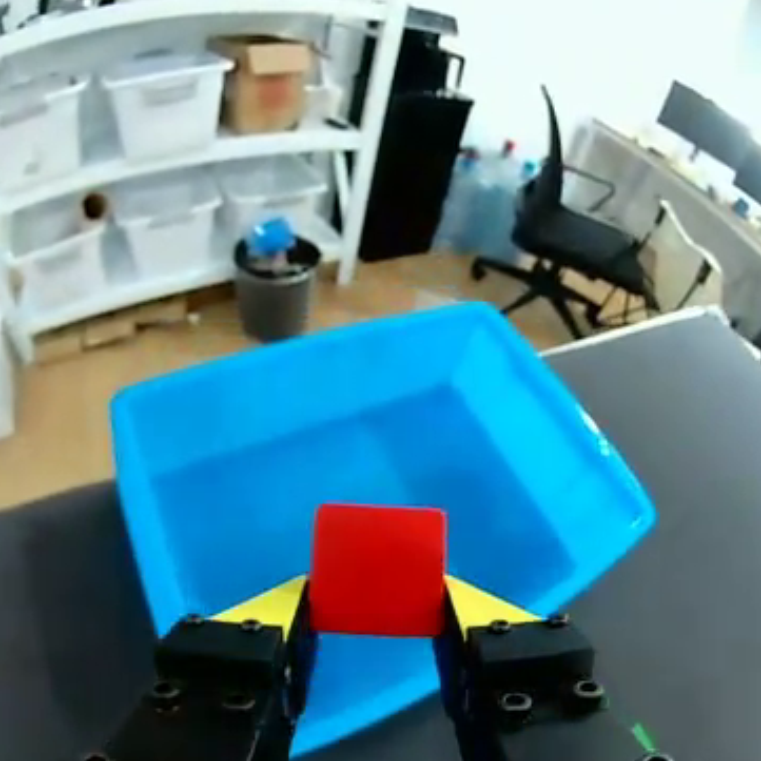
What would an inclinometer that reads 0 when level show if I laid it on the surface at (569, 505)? 88°
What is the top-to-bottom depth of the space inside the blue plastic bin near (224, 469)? 7 centimetres
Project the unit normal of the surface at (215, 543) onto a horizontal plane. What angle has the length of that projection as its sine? 4°
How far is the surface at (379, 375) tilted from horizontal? 86°
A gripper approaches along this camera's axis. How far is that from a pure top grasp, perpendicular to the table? 43°
